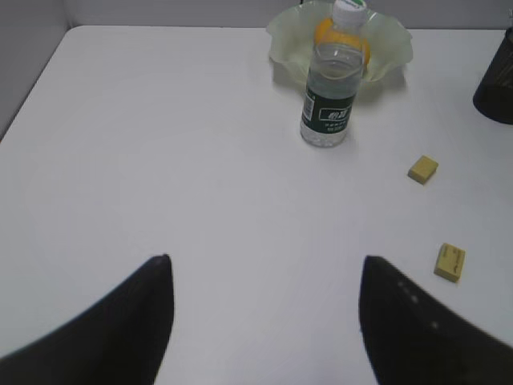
From the wrist camera view, is the small yellow eraser near (451, 257) on the gripper's left side?
(a) No (b) Yes
=> a
To center the bottle on the gripper's axis, what sideways and vertical motion is required?
(a) 80 mm left and 26 mm up (b) 80 mm right and 26 mm up (c) 80 mm left and 26 mm down (d) 80 mm right and 26 mm down
=> b
